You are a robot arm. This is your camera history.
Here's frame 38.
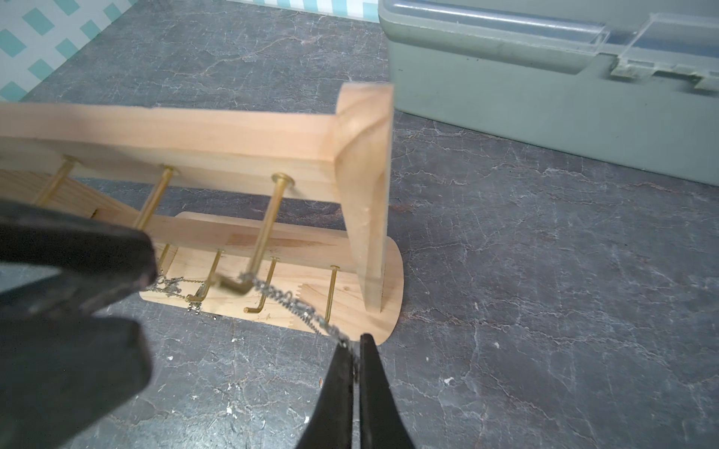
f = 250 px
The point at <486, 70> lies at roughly 0.22 m from the camera.
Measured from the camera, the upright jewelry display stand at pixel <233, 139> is 0.08 m away.
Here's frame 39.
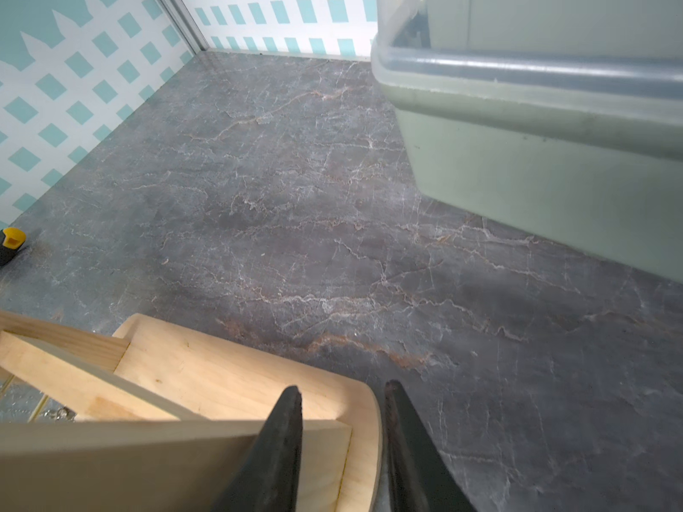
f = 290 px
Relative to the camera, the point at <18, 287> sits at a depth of 0.37 m.
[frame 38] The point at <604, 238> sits 0.23 m from the camera.
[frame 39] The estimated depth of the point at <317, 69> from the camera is 0.40 m.
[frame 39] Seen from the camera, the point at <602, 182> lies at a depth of 0.13 m.
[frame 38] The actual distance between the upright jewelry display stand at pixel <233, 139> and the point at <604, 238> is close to 0.31 m.
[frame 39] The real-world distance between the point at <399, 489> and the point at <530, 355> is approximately 0.13 m.
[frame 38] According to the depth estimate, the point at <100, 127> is 0.08 m from the camera.
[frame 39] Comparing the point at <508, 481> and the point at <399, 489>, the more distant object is the point at <508, 481>.
